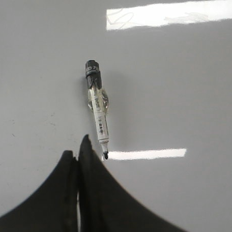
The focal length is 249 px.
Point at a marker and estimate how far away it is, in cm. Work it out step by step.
Location: (98, 109)
Endpoints: (93, 60), (104, 158)
Size in pixels = √((104 - 93)² + (158 - 60)²) = 99 px
Actual size ≈ 13.5 cm
Distance = focal length × actual size / size in pixels = 249 × 13.5 / 99 = 34.0 cm
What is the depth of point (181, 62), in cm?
36.7
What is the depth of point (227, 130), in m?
0.342
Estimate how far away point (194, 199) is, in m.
0.324
